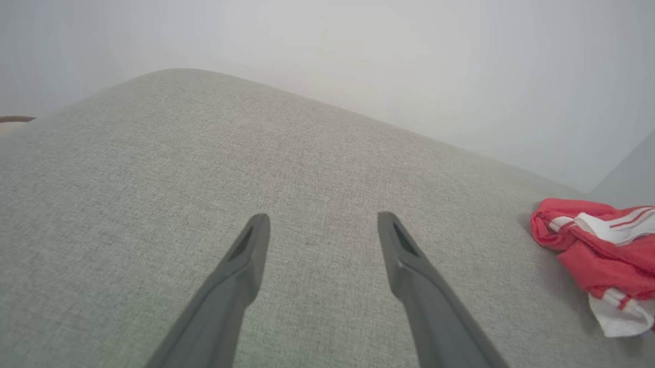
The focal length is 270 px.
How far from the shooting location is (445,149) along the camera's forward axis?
0.41 m

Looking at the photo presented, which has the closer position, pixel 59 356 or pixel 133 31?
pixel 59 356

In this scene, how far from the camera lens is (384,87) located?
0.61m

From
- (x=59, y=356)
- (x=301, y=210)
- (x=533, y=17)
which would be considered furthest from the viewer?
(x=533, y=17)

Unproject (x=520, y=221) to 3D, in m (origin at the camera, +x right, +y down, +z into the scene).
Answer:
(0.211, 0.041, 0.290)

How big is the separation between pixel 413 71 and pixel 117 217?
57.9cm

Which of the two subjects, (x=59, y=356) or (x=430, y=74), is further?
(x=430, y=74)

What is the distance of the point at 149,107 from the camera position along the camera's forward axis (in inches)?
12.37

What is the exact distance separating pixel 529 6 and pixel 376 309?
62.1 cm

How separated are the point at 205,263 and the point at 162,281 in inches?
1.03

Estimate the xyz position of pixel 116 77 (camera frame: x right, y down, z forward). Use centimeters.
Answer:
(-53.9, -27.4, 68.8)

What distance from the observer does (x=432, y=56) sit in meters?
0.56

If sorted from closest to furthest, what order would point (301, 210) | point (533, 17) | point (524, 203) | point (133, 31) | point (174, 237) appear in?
point (174, 237) < point (301, 210) < point (524, 203) < point (533, 17) < point (133, 31)

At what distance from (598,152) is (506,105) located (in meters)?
0.27

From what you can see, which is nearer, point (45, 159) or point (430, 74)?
point (45, 159)

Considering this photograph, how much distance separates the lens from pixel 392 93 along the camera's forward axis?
24.22 inches

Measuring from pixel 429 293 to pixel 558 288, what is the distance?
0.800 ft

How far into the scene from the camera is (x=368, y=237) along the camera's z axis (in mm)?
221

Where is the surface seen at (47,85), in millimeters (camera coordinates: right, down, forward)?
(-709, -252, 662)

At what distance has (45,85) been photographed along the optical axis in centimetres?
65.5

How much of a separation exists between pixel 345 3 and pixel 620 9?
509mm

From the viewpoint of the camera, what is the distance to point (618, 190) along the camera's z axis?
24.12 inches

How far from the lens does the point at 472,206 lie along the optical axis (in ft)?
0.95
